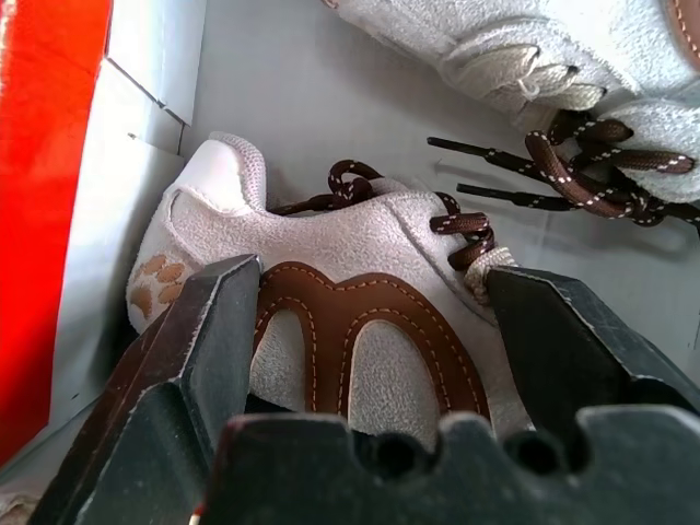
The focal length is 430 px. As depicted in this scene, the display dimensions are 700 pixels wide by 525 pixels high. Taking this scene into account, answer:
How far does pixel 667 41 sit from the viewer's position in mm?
83

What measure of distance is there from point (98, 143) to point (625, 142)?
118 mm

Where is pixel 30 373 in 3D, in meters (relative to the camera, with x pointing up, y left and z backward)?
(-0.023, 0.063, -0.086)

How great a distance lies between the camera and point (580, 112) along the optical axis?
0.323 feet

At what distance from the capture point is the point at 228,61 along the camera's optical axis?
5.60 inches

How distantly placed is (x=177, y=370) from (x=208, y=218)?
0.060m

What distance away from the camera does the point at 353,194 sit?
11.2 centimetres

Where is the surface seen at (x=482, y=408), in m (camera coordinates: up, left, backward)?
(-0.031, -0.029, -0.090)

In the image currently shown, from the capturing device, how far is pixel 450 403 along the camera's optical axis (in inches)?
3.56

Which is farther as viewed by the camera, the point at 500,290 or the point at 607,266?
the point at 607,266

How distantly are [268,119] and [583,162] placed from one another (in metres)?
0.094

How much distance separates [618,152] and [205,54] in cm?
12.6

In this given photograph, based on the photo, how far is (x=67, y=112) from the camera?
0.261ft

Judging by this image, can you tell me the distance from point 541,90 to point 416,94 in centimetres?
4.9

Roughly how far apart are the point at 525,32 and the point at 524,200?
1.94 inches

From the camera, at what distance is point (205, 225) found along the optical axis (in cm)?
11.2

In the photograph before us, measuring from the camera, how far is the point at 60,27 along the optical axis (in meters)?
0.073

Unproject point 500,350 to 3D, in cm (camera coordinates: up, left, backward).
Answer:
(-2.0, -3.5, -9.5)

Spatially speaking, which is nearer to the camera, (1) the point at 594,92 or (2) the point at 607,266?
(1) the point at 594,92

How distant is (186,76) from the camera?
0.139 meters
